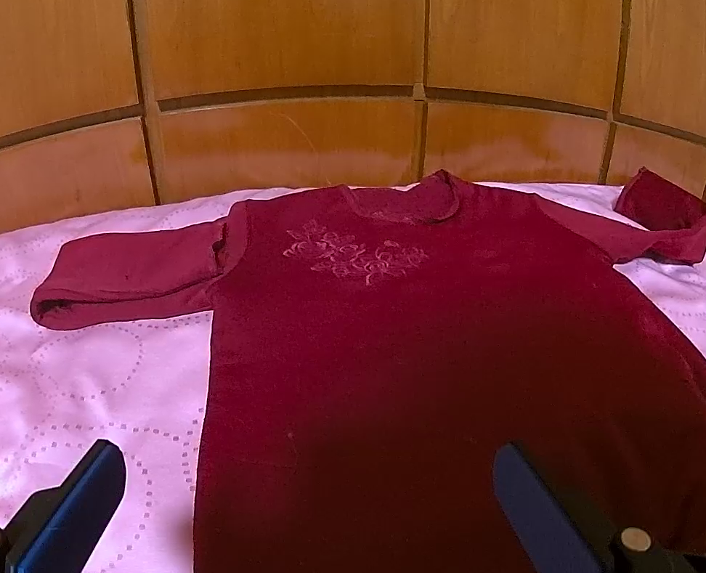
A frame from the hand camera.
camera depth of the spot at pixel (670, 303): 40.1cm
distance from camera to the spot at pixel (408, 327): 34.4cm
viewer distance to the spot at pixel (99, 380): 29.9cm
